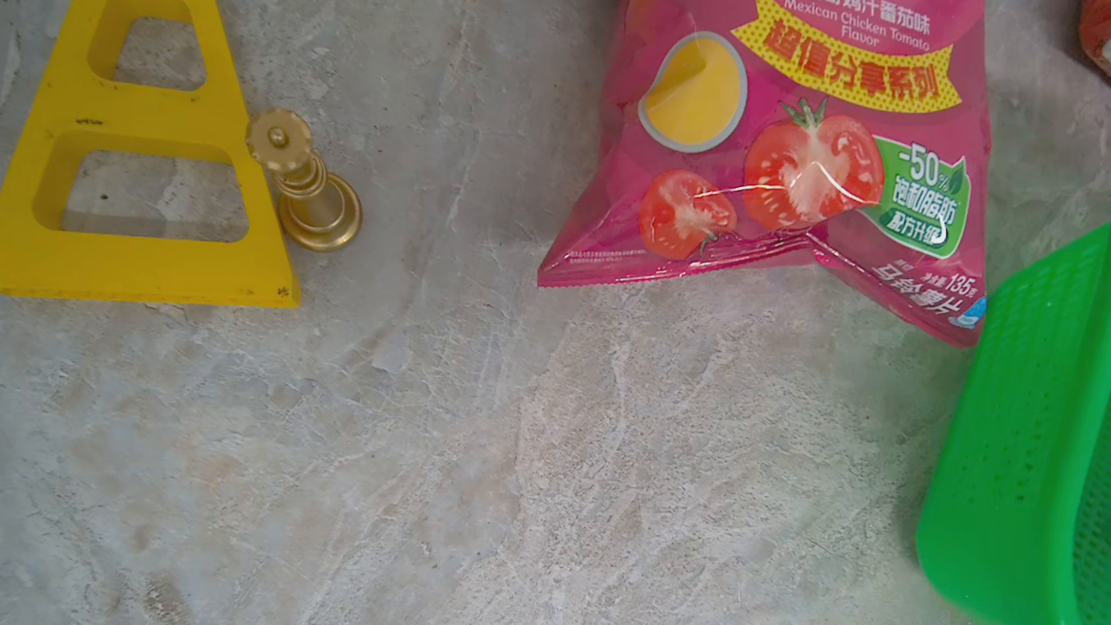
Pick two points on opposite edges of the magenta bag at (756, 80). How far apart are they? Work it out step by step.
Physical size ≈ 15.5 cm
Endpoints: (613, 60), (987, 113)
Apparent size = √((987 − 613)² + (113 − 60)²) = 378 px
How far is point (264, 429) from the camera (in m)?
0.221
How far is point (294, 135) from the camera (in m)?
0.172
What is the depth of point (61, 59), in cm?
19.8
